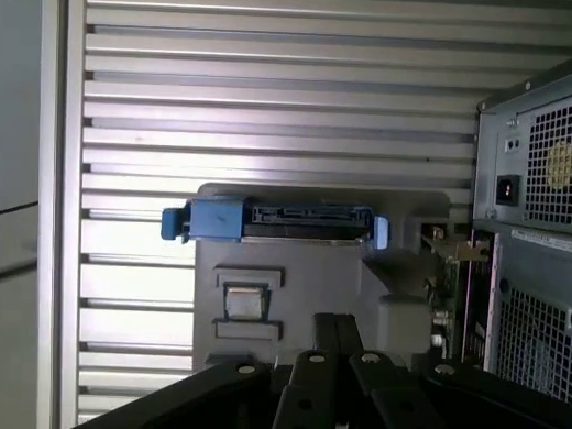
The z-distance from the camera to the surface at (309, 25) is 37 cm.
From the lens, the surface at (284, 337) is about 38 cm away.
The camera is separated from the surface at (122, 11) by 37 cm.
